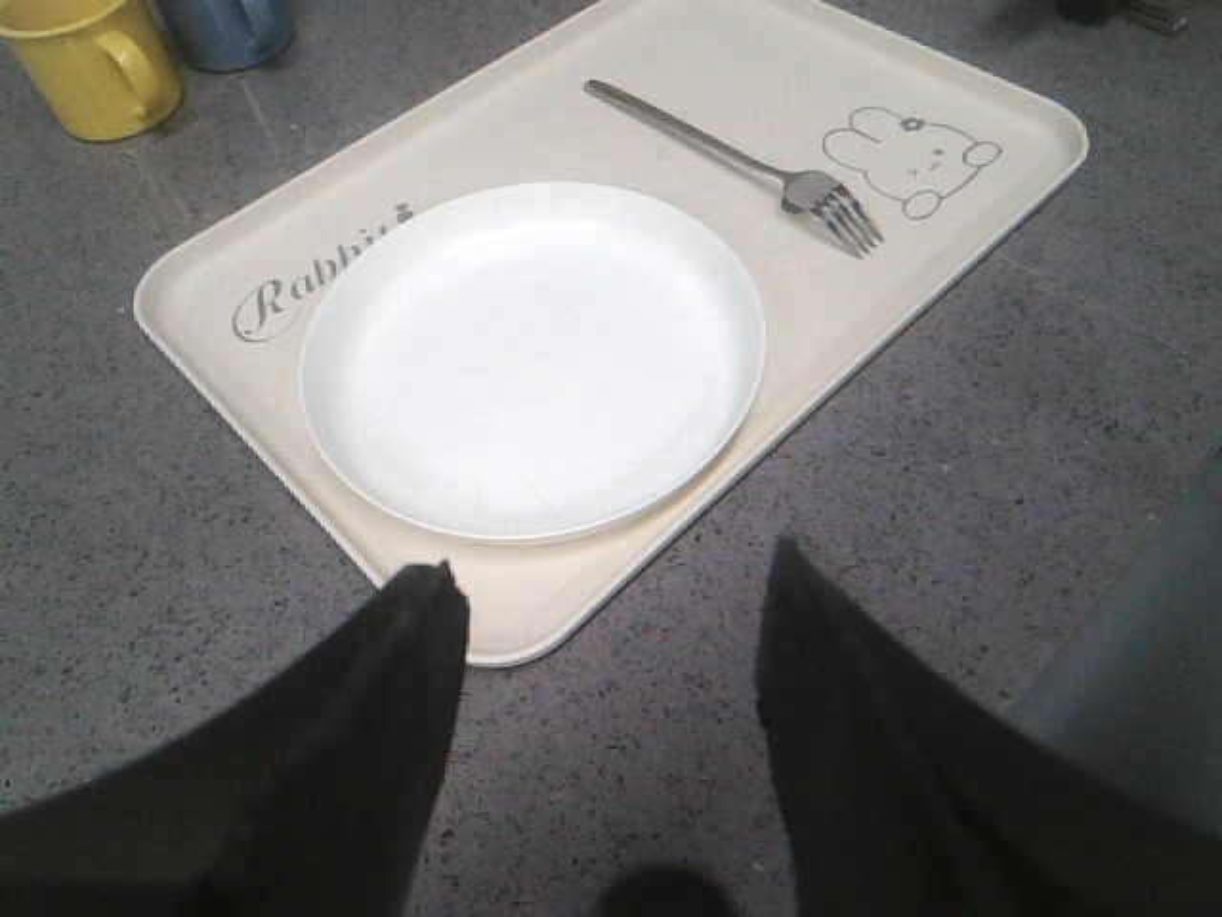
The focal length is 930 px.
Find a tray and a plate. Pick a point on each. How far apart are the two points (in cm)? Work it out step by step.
Tray: pixel (631, 58), depth ≈ 51.4 cm
Plate: pixel (531, 352), depth ≈ 38.8 cm
Offset in the image plane ≈ 17.5 cm
Depth offset = 51.4 - 38.8 = 12.6 cm
Straight-line distance = sqrt(offset in the image plane^2 + depth offset^2) = sqrt(17.5^2 + 12.6^2) = 21.6 cm
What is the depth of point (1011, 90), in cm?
45.9
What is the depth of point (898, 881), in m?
0.080
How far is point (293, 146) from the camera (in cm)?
49.2
